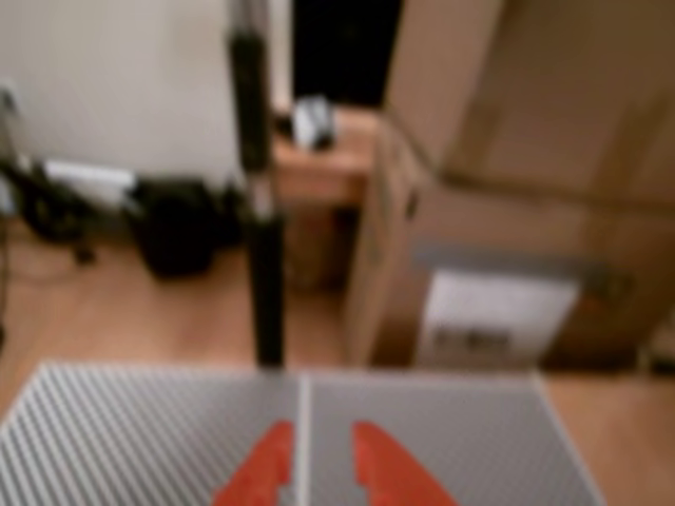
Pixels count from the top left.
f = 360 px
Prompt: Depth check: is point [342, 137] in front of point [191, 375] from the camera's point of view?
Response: no

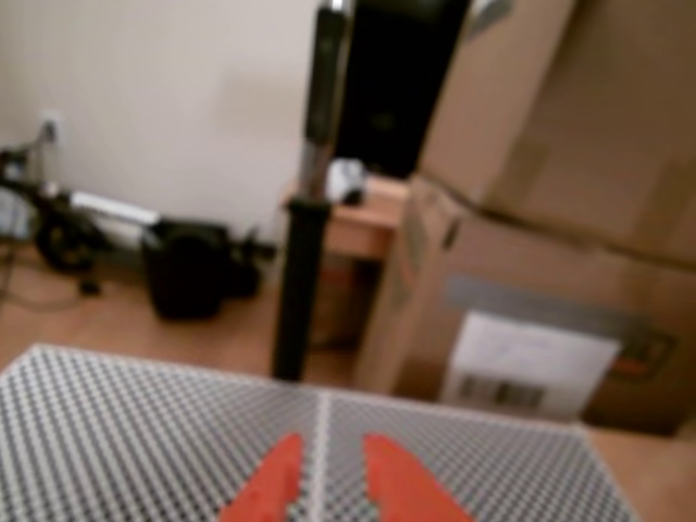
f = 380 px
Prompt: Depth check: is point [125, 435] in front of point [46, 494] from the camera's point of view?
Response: no

